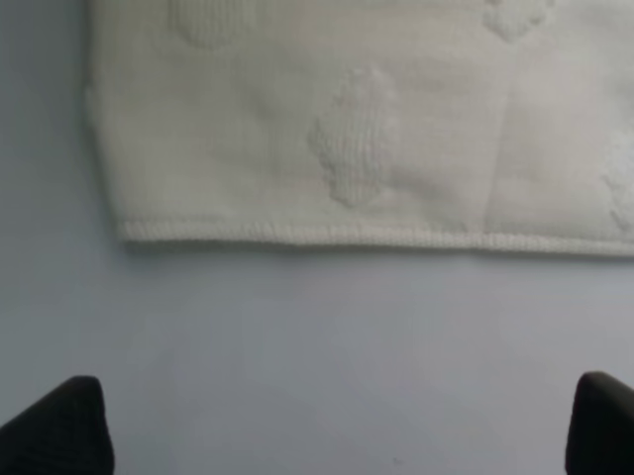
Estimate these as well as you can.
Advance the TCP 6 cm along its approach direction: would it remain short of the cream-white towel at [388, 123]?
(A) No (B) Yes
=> B
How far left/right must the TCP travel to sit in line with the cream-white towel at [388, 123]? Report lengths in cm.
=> 2.0 cm right
